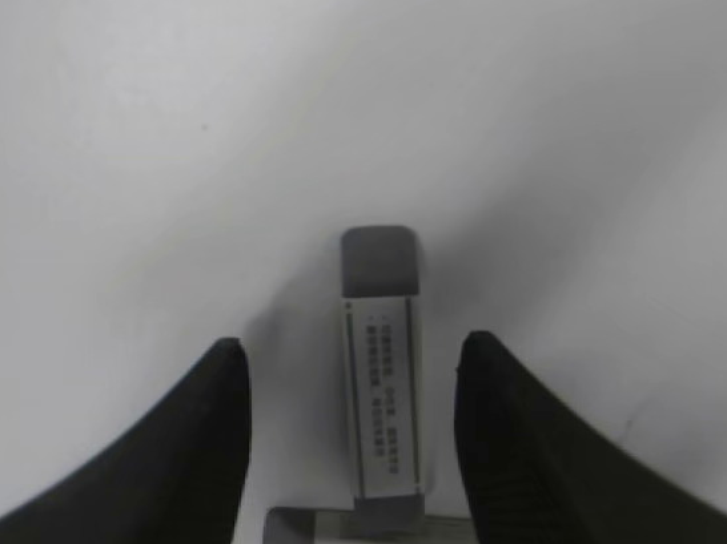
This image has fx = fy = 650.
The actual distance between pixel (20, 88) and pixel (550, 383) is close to 12 centimeters.
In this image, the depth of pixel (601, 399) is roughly 15 centimeters.
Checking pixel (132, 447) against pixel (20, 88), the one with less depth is pixel (132, 447).
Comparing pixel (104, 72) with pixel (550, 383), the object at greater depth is pixel (550, 383).
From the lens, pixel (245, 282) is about 13 centimeters away.
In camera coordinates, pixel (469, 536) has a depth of 15 centimeters.
